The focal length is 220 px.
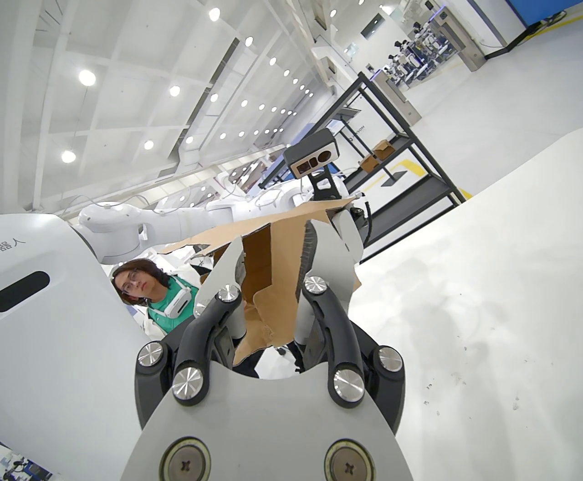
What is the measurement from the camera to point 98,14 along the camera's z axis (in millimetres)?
2206

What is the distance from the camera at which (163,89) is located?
3.562 m

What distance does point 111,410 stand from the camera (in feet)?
0.876

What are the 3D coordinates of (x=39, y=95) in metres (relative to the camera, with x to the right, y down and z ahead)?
(-2.717, -1.558, 2.301)

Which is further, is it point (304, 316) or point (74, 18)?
point (74, 18)

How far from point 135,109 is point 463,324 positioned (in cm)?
456.3

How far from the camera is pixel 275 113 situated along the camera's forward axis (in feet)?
18.368

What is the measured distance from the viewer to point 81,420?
0.245 meters

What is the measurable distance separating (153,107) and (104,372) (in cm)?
451.6

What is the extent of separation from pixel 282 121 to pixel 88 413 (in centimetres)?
626.7

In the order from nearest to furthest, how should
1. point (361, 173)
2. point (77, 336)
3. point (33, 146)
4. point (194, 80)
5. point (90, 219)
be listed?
point (77, 336) → point (90, 219) → point (361, 173) → point (33, 146) → point (194, 80)

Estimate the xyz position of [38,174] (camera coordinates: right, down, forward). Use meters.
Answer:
(-3.306, -0.802, 2.881)

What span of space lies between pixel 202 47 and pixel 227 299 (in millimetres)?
4751

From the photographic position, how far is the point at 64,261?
0.306 metres

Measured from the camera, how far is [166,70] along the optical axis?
10.981 feet

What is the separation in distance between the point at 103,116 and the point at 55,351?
13.546 ft

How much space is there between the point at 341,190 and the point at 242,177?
5409 mm

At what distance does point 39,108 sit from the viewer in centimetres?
239.6

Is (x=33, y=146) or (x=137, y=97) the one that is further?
(x=137, y=97)

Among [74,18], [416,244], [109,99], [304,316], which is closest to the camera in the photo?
[304,316]

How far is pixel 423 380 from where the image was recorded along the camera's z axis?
0.282 metres

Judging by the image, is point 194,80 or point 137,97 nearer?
point 137,97

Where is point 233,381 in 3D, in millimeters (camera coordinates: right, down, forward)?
(-13, 44, 64)
